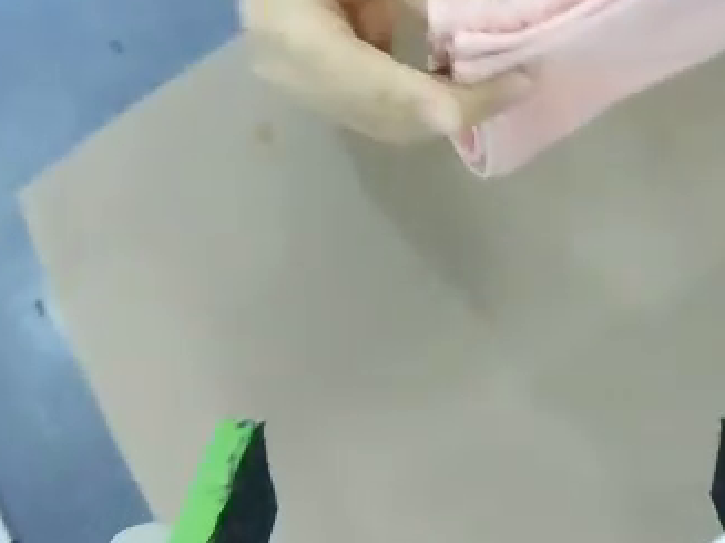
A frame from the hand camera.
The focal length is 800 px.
What distance is pixel x=613, y=176 from the camera at? Report lengths in centimeters. Leave out the unit.
64.2

What distance is pixel x=222, y=94 from the camera at? Report lengths in centimeters. Leave out the unit.
72.9

What distance is pixel x=72, y=138 from the camera at? Report lengths in centimeters. Leave out the unit.
177.1

What distance is pixel x=646, y=25 from the camera at? Report lengths in centimeters. Leave out the unit.
27.5

What distance is pixel x=471, y=382 from the camera at? Report lengths in centimeters. Leave out the unit.
64.9

